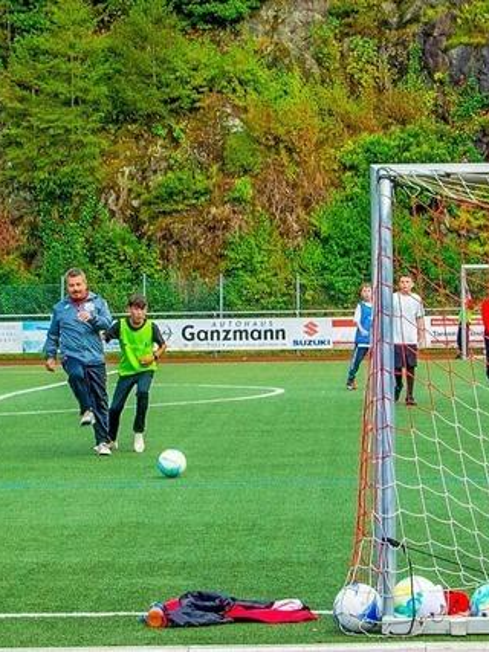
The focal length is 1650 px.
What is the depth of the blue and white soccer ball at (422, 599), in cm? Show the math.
Opposite edges: (392, 597), (445, 597)
Real span ≈ 26.6 cm
Span in the image = 445 - 392 = 53 px
Distance = focal length · real span / span in the image = 1650 · 26.6 / 53 = 828.1 cm
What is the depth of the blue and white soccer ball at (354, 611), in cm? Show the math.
Opposite edges: (356, 582), (356, 633)
Real span ≈ 24.8 cm
Span in the image = 633 - 582 = 51 px
Distance = focal length · real span / span in the image = 1650 · 24.8 / 51 = 802.4 cm
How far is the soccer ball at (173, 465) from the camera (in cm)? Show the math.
Opposite edges: (156, 463), (187, 463)
Real span ≈ 26.7 cm
Span in the image = 187 - 156 = 31 px
Distance = focal length · real span / span in the image = 1650 · 26.7 / 31 = 1421.1 cm
